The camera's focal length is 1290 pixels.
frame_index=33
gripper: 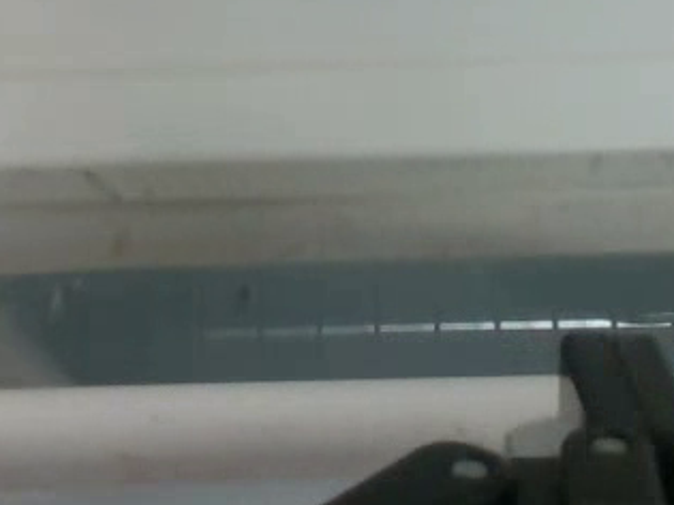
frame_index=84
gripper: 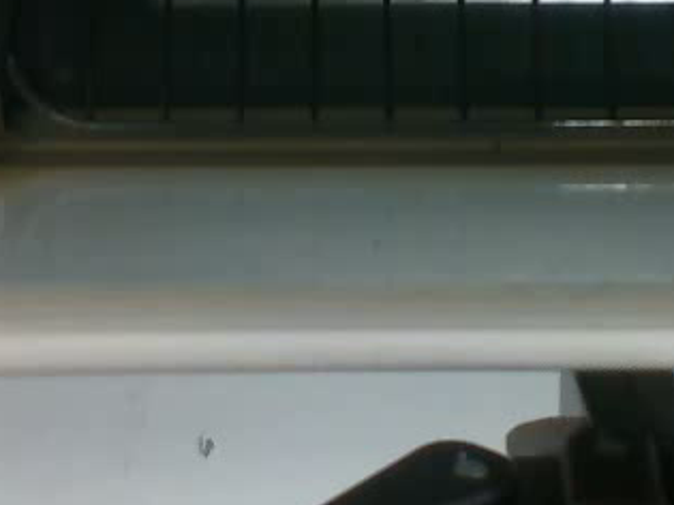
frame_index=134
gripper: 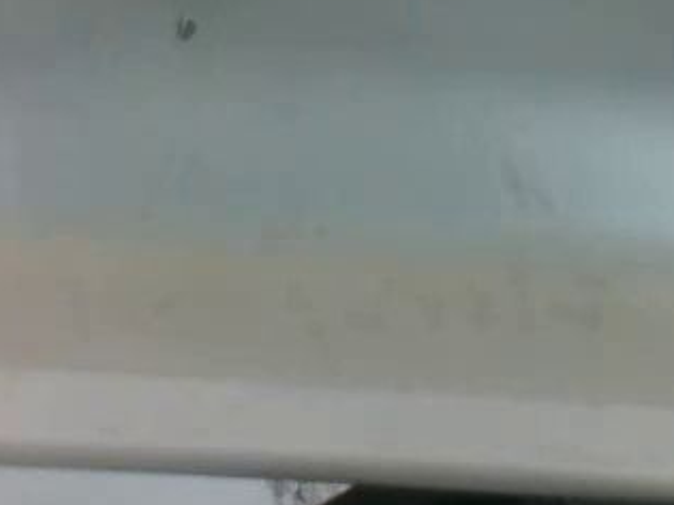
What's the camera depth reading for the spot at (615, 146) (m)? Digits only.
0.319
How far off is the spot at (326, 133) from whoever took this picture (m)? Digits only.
0.324
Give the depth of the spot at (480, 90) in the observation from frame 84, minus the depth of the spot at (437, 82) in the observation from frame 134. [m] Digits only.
0.097
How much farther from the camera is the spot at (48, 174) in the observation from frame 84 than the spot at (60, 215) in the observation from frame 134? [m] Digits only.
0.065
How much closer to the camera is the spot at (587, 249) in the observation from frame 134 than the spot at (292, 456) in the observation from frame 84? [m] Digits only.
0.109
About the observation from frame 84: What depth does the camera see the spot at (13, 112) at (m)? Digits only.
0.404
